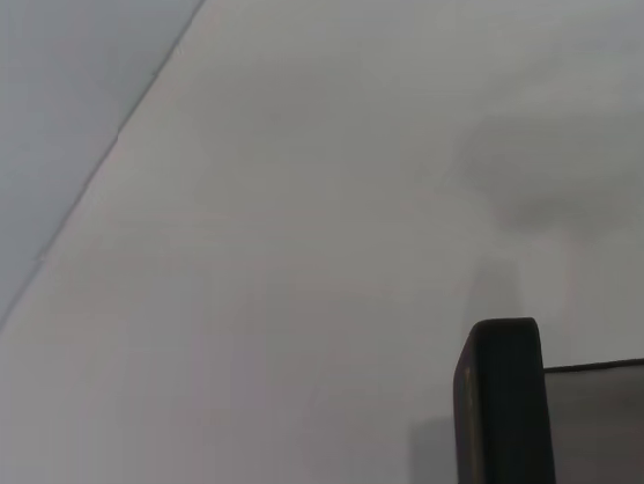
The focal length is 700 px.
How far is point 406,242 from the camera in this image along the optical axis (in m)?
0.33

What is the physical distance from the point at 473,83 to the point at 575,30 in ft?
0.18

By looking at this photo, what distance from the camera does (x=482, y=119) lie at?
0.34 m

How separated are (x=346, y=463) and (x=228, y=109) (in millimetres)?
211

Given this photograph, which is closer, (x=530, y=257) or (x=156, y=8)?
(x=530, y=257)

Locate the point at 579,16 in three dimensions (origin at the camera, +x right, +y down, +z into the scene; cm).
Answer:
(12.8, -11.1, 35.1)

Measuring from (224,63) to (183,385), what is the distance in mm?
193

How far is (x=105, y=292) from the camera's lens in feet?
1.25

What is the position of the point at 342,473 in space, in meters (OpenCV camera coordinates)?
(0.009, 0.097, 0.296)

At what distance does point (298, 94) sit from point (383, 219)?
0.321 feet

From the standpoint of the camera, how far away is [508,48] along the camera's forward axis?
0.36 m

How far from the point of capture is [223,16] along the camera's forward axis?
43.7 centimetres

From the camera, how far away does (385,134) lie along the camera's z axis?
36.1 cm

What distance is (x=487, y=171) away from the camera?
0.33 meters

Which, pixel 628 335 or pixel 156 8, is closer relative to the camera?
pixel 628 335

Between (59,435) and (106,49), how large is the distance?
8.17 inches

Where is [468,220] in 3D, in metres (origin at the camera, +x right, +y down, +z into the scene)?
(0.068, -0.010, 0.325)

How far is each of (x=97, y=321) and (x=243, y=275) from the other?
85mm

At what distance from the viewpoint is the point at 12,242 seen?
1.271ft

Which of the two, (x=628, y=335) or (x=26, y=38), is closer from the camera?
(x=628, y=335)

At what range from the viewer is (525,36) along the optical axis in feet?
1.17
